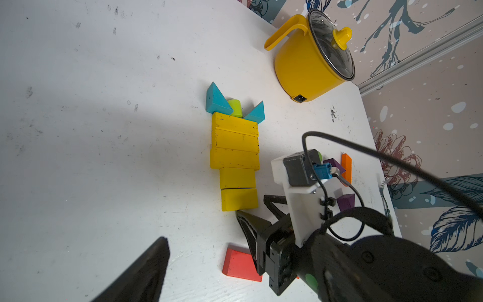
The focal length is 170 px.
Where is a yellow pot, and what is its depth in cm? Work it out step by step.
Location: (314, 63)
Edges: (294, 15), (331, 88)
Apparent span = √((331 - 294)² + (88 - 15)²) = 82 px
Actual span ≈ 16.8 cm
Depth = focal length × actual span / apparent span = 170 × 16.8 / 82 = 34.8 cm
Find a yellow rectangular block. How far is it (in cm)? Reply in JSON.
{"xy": [235, 177], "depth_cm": 27.4}
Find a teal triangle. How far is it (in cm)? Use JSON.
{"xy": [255, 115], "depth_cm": 31.8}
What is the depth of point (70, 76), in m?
0.206
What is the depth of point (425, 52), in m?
0.640
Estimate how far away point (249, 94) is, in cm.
36.9
